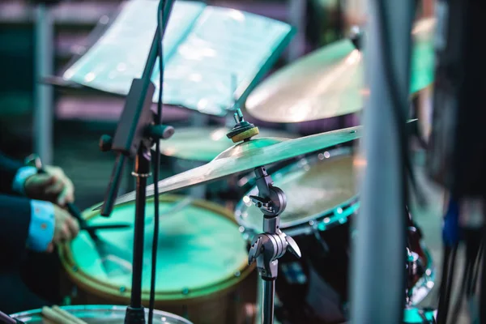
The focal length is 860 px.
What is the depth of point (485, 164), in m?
0.952
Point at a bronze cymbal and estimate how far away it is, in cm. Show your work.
Pixel: (250, 158)
Edge pixels: (117, 199), (360, 126)
Apparent size = √((360 - 117)² + (199 - 126)²) = 254 px
Physical size ≈ 35.6 cm
Depth = focal length · physical size / apparent size = 860 · 35.6 / 254 = 120.5 cm
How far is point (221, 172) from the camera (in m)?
1.181
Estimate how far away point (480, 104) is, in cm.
94.7
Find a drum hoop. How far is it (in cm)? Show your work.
Pixel: (159, 296)
Edge pixels: (66, 270), (253, 264)
Apparent size = √((253 - 66)² + (270 - 264)²) = 187 px
Physical size ≈ 33.9 cm
Depth = focal length · physical size / apparent size = 860 · 33.9 / 187 = 155.9 cm
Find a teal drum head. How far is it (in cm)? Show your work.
Pixel: (180, 251)
Edge pixels: (63, 261), (245, 245)
Apparent size = √((245 - 63)² + (261 - 245)²) = 183 px
Physical size ≈ 34.5 cm
Depth = focal length · physical size / apparent size = 860 · 34.5 / 183 = 162.1 cm
